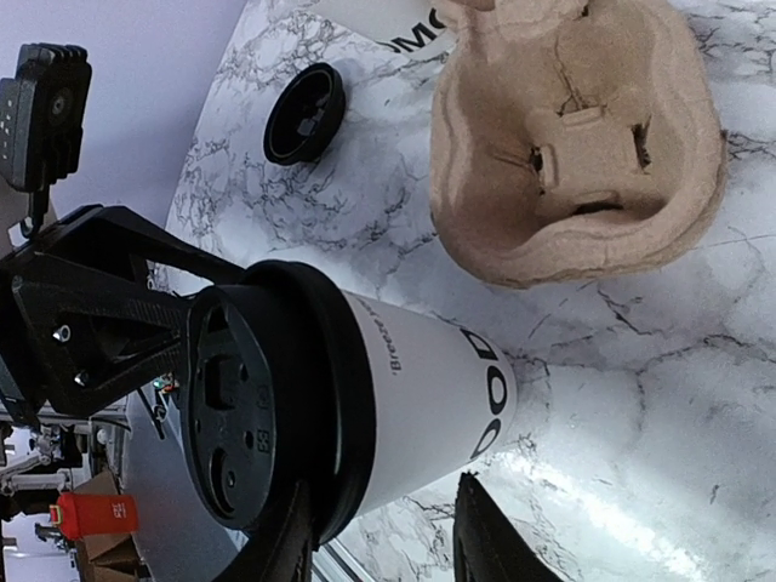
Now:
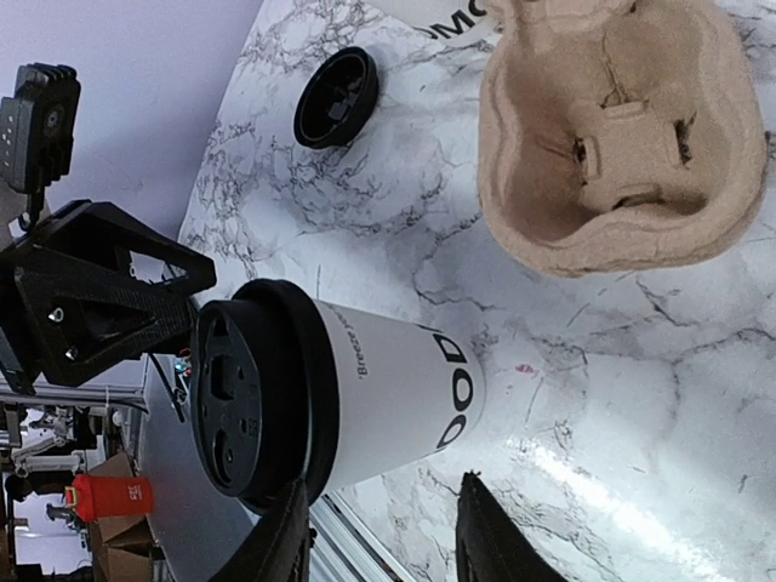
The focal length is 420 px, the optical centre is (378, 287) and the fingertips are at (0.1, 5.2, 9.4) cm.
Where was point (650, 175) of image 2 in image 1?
[608, 181]
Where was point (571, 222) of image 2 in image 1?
[527, 233]
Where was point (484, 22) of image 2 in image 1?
[446, 34]
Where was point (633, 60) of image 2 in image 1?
[588, 65]
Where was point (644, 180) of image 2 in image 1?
[602, 186]
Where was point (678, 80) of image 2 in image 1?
[636, 83]
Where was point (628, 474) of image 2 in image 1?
[595, 487]
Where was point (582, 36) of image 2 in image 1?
[534, 43]
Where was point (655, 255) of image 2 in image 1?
[604, 263]
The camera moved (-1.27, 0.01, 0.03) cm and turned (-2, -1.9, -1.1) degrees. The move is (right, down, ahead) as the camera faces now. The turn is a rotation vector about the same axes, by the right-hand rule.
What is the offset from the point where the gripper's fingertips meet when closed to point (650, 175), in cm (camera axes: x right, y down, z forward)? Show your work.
In image 1: (608, 181)
Lens distortion: too large to triangulate
Depth by eye: about 13.7 cm
Right of the camera: about 10.7 cm
Down from the camera: about -4.4 cm
From the fingertips = (right, down, depth) - fingertips = (10.7, -4.4, 13.7) - (0.1, 5.2, 9.4) = (10.6, -9.6, 4.3) cm
Between the fingers? no
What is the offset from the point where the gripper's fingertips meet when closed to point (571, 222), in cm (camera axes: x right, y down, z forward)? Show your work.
In image 1: (527, 233)
Lens distortion: too large to triangulate
Depth by eye: about 15.5 cm
Right of the camera: about 7.8 cm
Down from the camera: about -2.6 cm
From the fingertips = (right, down, depth) - fingertips = (7.8, -2.6, 15.5) - (0.1, 5.2, 9.4) = (7.7, -7.8, 6.1) cm
Between the fingers? no
